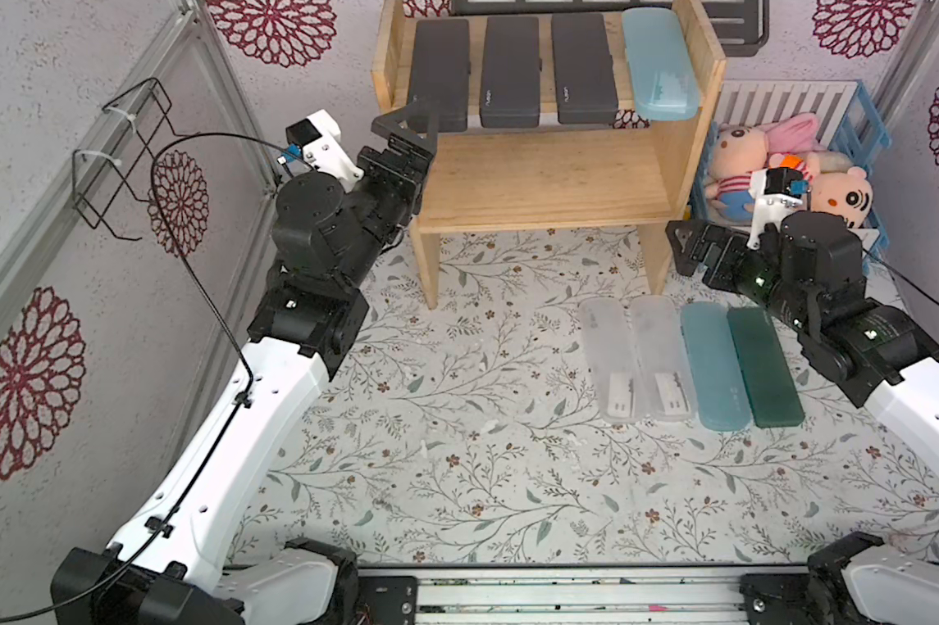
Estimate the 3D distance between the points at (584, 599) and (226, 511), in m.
0.512
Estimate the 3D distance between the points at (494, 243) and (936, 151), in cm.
77.8
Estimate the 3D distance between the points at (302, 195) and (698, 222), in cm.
40.5
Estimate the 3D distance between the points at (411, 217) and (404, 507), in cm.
43.6
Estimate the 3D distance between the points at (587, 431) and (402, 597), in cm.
32.6
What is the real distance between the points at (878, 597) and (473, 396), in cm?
55.9
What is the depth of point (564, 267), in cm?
110.3
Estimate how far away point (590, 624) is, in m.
0.749
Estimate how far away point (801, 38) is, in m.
1.066
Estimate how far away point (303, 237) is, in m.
0.491
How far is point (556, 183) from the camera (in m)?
0.936
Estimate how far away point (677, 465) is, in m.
0.875
